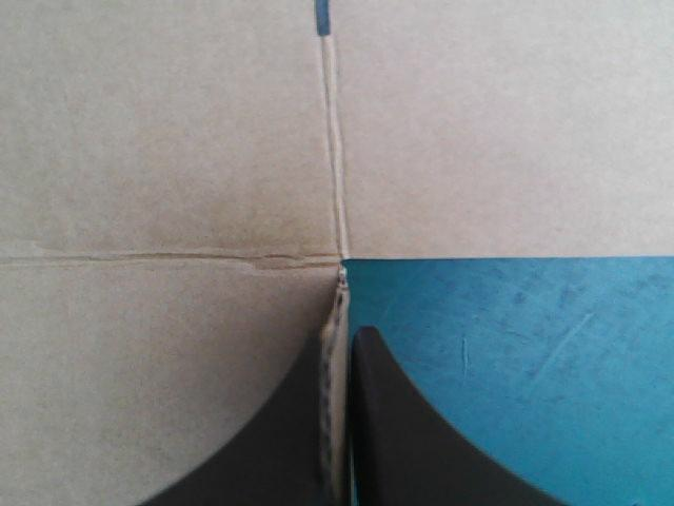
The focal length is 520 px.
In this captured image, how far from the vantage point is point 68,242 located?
15.1 centimetres

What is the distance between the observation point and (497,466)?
6.8 centimetres

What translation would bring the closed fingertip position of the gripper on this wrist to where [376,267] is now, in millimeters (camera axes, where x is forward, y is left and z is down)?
(29, -11, -21)

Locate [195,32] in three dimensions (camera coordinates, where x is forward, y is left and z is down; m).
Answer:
(0.136, 0.036, -0.051)

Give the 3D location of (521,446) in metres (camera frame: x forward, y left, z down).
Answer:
(0.164, -0.058, 0.068)

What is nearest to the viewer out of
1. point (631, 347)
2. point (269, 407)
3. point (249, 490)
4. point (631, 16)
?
point (249, 490)

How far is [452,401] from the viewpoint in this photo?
16.1 centimetres

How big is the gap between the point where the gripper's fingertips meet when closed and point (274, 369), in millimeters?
37

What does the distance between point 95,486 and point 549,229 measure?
15.7 cm

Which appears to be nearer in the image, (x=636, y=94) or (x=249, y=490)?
(x=249, y=490)

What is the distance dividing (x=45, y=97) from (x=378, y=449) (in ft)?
0.417

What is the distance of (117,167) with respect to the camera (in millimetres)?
145

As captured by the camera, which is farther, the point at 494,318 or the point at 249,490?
the point at 494,318

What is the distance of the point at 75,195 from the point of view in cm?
14.7

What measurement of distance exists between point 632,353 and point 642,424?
2.4 centimetres

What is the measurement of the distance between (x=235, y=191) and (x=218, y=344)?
4.5cm

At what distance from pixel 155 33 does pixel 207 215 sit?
1.95 inches

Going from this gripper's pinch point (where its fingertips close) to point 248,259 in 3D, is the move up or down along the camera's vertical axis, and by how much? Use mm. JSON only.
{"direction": "up", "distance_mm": 23}

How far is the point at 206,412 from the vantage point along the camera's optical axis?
0.157 metres

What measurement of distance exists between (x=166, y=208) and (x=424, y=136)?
74 mm

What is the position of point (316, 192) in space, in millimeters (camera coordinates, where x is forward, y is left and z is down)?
(144, 5, -10)

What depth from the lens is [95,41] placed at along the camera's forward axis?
0.138m

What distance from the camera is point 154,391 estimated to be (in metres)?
0.156

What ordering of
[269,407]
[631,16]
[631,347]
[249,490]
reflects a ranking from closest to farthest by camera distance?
[249,490] → [269,407] → [631,16] → [631,347]

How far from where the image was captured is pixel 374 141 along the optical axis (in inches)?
5.53

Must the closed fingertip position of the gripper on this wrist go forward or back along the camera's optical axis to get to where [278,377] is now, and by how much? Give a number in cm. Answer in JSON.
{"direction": "forward", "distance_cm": 3.1}

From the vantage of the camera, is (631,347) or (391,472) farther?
(631,347)
